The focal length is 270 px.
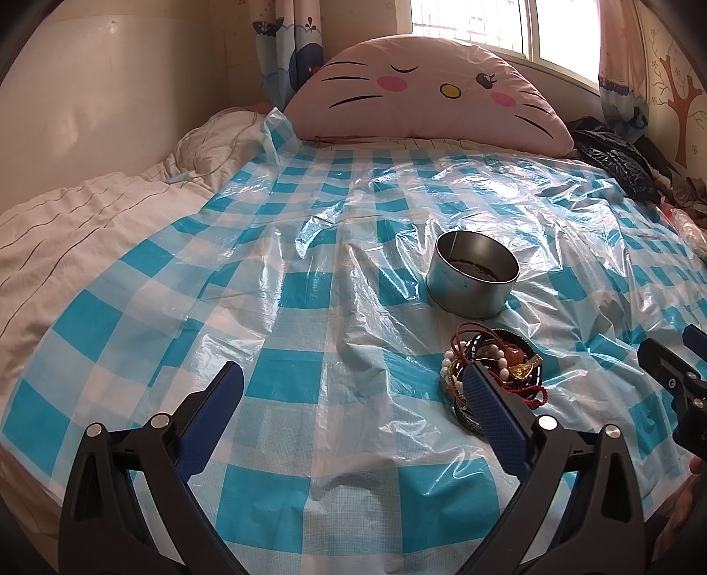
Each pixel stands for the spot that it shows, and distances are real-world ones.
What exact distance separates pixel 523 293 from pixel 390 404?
225 mm

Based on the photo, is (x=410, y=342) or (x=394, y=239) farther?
(x=394, y=239)

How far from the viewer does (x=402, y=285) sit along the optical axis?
0.942 feet

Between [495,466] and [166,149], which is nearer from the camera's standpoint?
[495,466]

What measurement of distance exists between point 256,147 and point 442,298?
60.2cm

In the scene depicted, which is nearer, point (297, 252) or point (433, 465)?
point (433, 465)

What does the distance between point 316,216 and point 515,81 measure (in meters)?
0.96

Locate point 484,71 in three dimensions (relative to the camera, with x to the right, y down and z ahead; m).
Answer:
(0.474, -0.768, 0.650)

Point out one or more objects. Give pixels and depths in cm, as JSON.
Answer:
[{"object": "checked plastic sheet", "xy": [287, 288], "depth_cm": 29.8}]

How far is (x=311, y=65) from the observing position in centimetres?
75.1

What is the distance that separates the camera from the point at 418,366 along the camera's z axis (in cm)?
21.8

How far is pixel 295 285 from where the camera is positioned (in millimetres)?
302

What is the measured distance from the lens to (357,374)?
20.4 cm

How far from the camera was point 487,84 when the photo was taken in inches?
25.91

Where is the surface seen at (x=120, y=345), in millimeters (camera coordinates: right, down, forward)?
(-191, 48, 161)

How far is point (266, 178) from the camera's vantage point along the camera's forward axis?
54.1 cm

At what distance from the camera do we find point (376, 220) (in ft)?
1.29

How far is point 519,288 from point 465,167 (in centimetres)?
48.4
